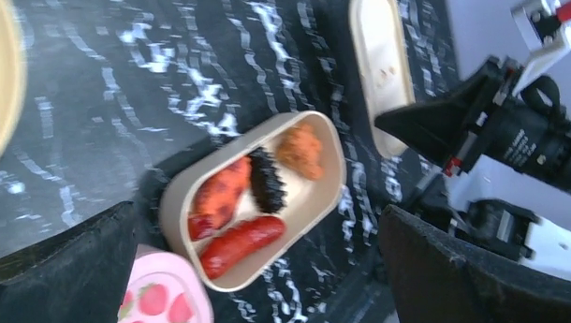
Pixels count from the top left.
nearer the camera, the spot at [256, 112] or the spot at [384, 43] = the spot at [256, 112]
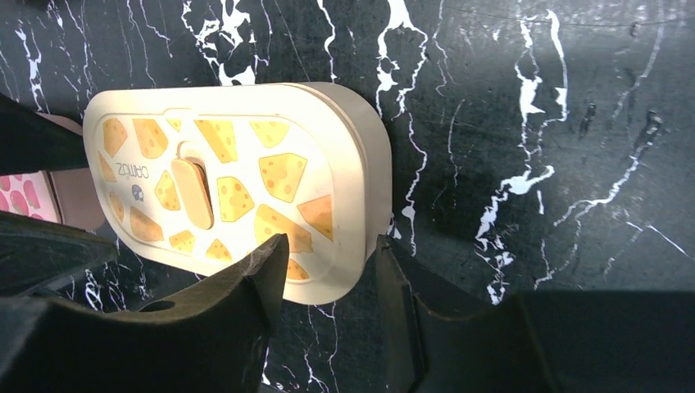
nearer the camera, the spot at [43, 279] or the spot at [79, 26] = the spot at [43, 279]
